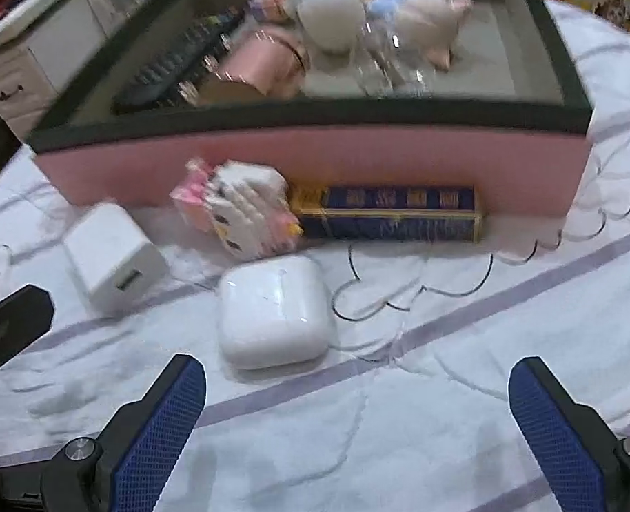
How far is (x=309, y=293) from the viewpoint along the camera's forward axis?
15.6cm

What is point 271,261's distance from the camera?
163 millimetres

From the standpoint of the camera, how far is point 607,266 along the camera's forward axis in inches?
5.69

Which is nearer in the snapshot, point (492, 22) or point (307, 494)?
point (307, 494)

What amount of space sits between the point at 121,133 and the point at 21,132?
1.153 meters

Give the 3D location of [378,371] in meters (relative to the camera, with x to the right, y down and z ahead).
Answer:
(0.022, 0.041, 0.146)

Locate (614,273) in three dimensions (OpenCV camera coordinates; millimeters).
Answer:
(121, 8, 142)

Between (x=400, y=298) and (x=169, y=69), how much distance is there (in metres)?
0.224

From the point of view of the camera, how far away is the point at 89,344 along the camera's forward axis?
17.8 centimetres

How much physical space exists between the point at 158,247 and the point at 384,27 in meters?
0.182

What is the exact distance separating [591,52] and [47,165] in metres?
0.352

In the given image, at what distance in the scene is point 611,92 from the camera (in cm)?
19.6

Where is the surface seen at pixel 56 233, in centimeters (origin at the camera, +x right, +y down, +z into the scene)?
(-16.0, -1.3, 22.8)

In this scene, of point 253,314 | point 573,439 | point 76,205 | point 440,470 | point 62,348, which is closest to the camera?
point 573,439

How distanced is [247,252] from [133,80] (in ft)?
0.619

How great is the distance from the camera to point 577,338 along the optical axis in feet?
0.436

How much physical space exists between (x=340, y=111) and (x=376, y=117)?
0.013 meters

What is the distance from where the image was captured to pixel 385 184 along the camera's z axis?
0.561ft

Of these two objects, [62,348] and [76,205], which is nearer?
[62,348]

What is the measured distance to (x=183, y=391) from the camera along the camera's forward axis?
0.336 feet

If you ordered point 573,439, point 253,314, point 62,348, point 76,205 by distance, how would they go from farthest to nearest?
point 76,205
point 62,348
point 253,314
point 573,439

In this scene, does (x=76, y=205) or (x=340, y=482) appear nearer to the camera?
(x=340, y=482)

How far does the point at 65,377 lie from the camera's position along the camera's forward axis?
0.559 ft
